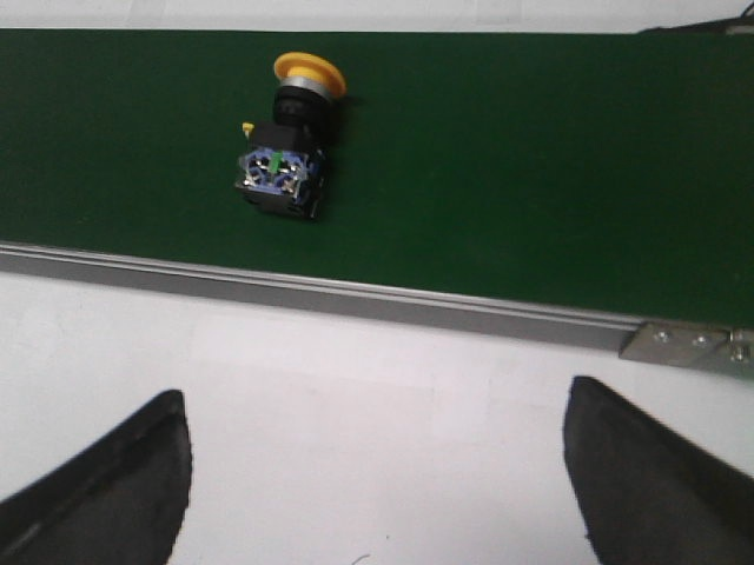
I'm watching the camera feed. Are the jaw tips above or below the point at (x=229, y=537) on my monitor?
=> above
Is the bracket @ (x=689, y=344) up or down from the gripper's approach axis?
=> down
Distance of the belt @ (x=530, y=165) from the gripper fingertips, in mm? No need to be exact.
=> 196
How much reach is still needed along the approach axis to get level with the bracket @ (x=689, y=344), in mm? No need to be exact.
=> 129
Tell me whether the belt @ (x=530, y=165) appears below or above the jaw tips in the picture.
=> above
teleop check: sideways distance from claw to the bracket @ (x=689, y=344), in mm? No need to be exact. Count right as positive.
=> 137
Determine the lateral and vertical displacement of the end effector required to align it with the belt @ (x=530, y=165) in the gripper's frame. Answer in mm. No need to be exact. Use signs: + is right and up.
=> 74, 20
